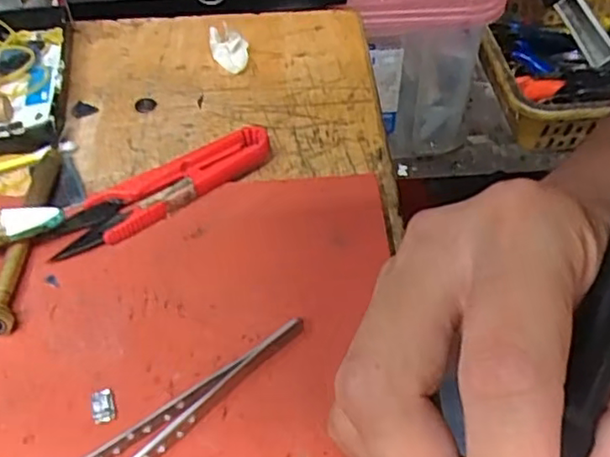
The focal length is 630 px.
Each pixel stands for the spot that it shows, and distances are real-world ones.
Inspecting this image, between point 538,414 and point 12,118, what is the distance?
0.28 meters

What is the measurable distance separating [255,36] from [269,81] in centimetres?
3.8

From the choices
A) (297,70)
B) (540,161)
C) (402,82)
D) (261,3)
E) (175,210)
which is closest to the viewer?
(175,210)

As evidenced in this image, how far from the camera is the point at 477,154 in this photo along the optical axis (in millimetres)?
552

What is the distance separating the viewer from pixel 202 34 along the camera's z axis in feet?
1.15

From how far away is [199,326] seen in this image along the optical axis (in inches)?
8.97

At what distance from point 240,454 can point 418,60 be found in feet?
1.12

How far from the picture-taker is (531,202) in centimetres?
15.6

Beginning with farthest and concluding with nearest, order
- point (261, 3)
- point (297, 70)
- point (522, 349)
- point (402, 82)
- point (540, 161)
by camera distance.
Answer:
1. point (540, 161)
2. point (402, 82)
3. point (261, 3)
4. point (297, 70)
5. point (522, 349)

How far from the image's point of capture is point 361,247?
0.817 ft

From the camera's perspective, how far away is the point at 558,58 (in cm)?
56.8

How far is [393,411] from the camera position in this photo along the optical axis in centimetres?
14.6

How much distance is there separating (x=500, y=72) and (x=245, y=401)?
0.40 metres

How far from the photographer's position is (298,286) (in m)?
0.24

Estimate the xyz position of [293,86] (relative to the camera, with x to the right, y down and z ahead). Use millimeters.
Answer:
(-6, -73, 323)

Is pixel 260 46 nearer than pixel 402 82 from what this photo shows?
Yes

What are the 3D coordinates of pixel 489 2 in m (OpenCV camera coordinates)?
(0.125, -0.154, 0.422)

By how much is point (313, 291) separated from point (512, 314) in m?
0.11

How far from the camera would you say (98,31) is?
1.170 ft

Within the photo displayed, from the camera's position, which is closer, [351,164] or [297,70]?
[351,164]

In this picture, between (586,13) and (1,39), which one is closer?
(1,39)

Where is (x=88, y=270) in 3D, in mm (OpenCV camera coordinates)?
(-83, 16, 244)

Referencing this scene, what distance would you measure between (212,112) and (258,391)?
0.502ft
